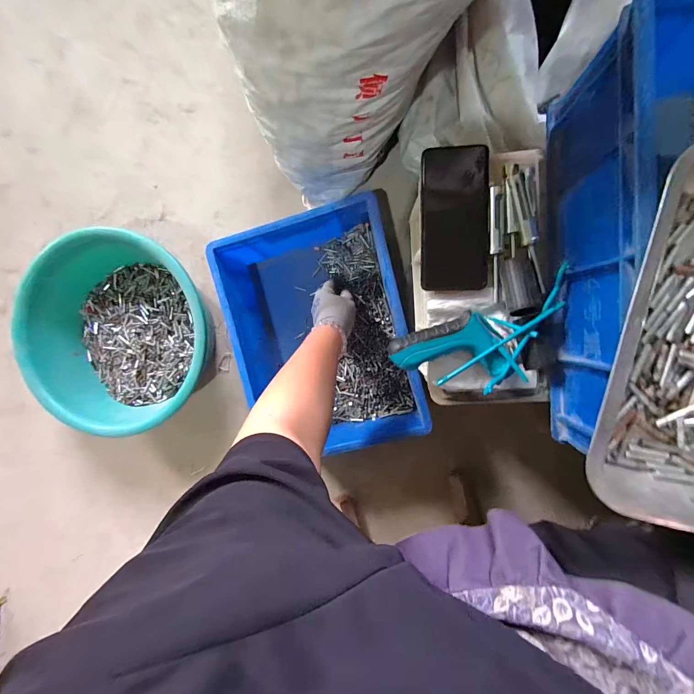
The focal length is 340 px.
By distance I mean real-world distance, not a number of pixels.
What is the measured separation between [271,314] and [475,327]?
459 millimetres

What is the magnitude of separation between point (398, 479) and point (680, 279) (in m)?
0.593

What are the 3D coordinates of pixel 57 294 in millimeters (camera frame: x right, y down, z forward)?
(-557, -102, 648)

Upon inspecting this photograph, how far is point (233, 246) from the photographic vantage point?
584 mm

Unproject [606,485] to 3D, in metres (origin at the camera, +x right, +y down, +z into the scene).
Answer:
(0.183, 0.098, 0.237)

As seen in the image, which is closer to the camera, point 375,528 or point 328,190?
point 328,190

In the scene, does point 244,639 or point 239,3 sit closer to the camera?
point 244,639

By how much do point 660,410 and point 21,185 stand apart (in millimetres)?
1222

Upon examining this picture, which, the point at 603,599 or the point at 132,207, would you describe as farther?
the point at 132,207

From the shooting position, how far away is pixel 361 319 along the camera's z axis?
0.663 m

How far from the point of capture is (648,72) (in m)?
0.241

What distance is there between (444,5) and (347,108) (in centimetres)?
13.5

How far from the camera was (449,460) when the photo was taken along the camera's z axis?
2.334ft

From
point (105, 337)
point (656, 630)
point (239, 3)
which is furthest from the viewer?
point (105, 337)

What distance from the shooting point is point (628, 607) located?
25.5 centimetres

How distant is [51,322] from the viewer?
650mm

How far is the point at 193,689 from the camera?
0.345ft

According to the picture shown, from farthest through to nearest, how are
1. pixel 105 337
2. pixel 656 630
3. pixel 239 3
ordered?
pixel 105 337, pixel 239 3, pixel 656 630

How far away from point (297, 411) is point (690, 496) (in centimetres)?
32.3

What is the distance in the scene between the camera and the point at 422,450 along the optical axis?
0.719 meters

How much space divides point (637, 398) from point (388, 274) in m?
0.364

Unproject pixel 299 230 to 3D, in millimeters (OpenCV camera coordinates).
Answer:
(-85, -208, 597)

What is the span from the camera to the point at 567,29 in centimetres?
44.3
